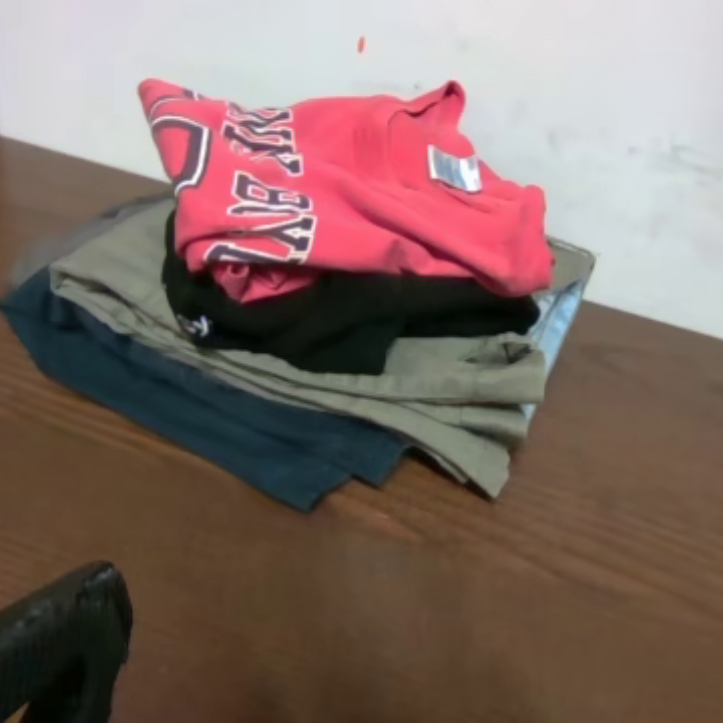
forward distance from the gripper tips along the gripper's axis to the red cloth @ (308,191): 29.0 cm
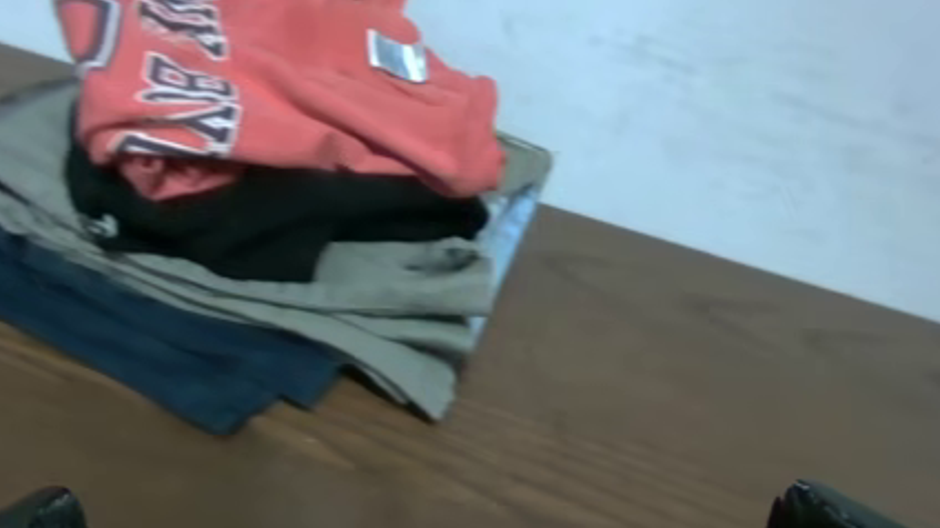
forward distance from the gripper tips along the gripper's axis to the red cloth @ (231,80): 28.3 cm
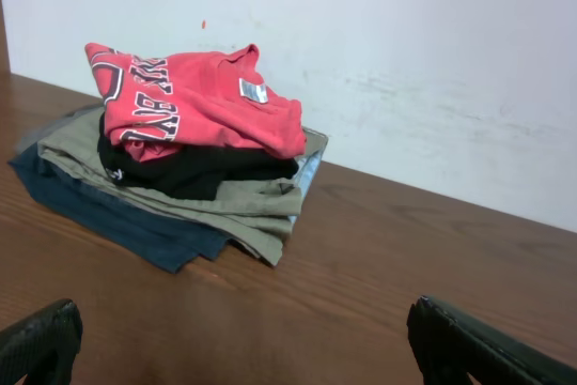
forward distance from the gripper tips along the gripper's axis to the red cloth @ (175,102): 29.1 cm
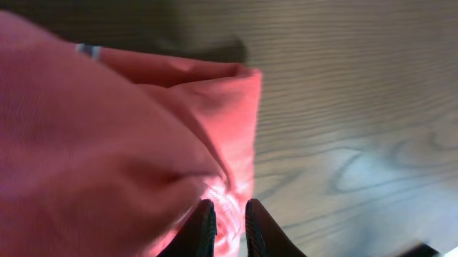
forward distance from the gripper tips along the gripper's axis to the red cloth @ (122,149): 4.1 cm
